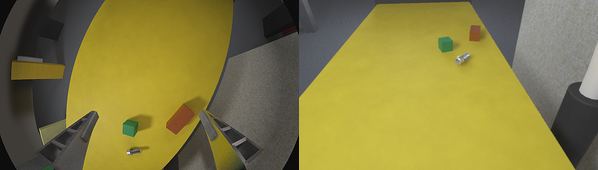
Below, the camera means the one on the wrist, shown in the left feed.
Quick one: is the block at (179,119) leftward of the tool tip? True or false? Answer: false
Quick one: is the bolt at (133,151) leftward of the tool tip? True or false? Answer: true
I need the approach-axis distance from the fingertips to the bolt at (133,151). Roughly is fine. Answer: 8 centimetres
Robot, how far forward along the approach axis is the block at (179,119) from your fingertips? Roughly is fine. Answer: 10 centimetres
